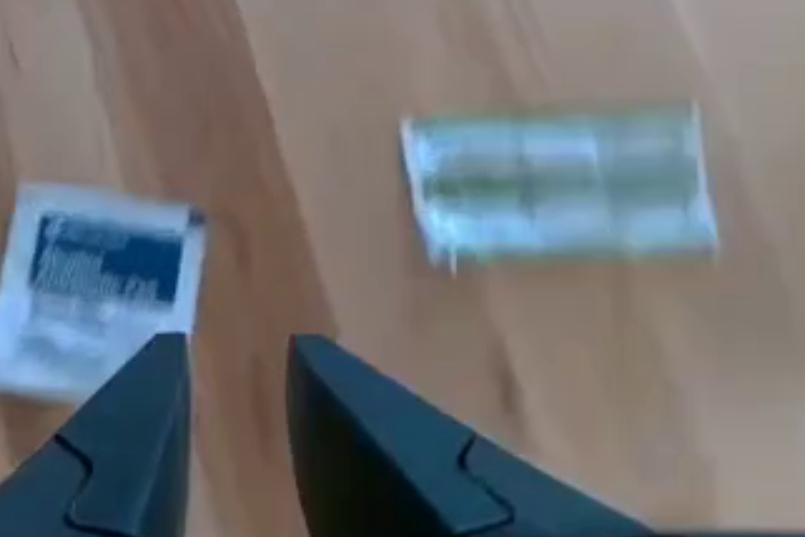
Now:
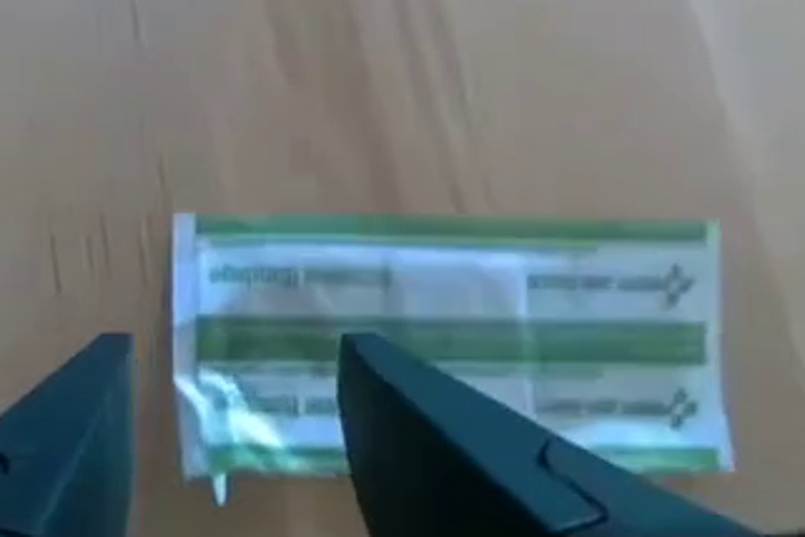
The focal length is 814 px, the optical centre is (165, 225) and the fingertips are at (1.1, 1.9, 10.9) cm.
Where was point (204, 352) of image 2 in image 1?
[428, 192]
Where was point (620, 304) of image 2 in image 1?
[648, 147]
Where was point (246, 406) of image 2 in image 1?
[455, 223]
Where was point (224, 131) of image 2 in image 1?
[420, 69]
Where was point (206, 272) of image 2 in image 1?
[423, 150]
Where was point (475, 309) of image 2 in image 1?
[568, 162]
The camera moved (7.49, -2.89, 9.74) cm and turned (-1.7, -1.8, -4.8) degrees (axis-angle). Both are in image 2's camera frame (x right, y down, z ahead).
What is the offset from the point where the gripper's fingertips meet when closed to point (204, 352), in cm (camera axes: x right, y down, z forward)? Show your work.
Match in image 1: (428, 192)
Lens distortion: small
With the camera's turn undone = (428, 192) rotated by (1.7, 1.8, 4.8) degrees = (460, 191)
Shift in x = 460 - 204 = 256 px
Pixels from centre = 460 - 165 = 295 px
Depth = (focal length · move right - pixels from centre · move ahead) / shift = (814 · 7.49 - 295 · 9.74) / 256 = (6096.86 - 2873.3) / 256 = 3223.56 / 256 = 12.6 cm
Right of the camera = (x - centre x) · depth / focal length = (204 - 165) · 12.6 / 814 = 0.6 cm
Down from the camera = (y - centre y) · depth / focal length = (352 - 225) · 12.6 / 814 = 2.0 cm
Offset = (right, down, depth) - fingertips = (0.6, 2.0, 12.6) - (1.1, 1.9, 10.9) = (-0.5, 0.1, 1.7) cm
Between the fingers? no
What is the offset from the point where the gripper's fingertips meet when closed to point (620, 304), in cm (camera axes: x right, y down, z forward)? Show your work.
Match in image 1: (648, 147)
Lens distortion: small
With the camera's turn undone = (648, 147) rotated by (1.7, 1.8, 4.8) degrees = (691, 164)
Shift in y = 164 - 304 = -140 px
Pixels from centre = 164 - 225 = -61 px
Depth = (focal length · move down - pixels from centre · move ahead) / shift = (814 · (-2.89) - (-61) · 9.74) / (-140) = (-2352.46 - (-594.14)) / (-140) = -1758.32 / (-140) = 12.6 cm
Right of the camera = (x - centre x) · depth / focal length = (620 - 165) · 12.6 / 814 = 7.0 cm
Down from the camera = (y - centre y) · depth / focal length = (304 - 225) · 12.6 / 814 = 1.2 cm
Offset = (right, down, depth) - fingertips = (7.0, 1.2, 12.6) - (1.1, 1.9, 10.9) = (5.9, -0.7, 1.7) cm
Between the fingers? no
